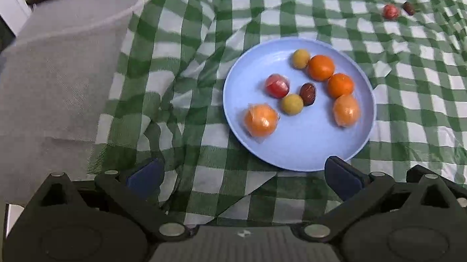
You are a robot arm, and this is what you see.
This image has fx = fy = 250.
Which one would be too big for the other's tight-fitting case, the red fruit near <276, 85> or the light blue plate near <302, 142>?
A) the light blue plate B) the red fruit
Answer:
A) the light blue plate
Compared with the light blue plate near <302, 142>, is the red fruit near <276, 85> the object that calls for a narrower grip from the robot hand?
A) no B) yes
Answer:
B) yes
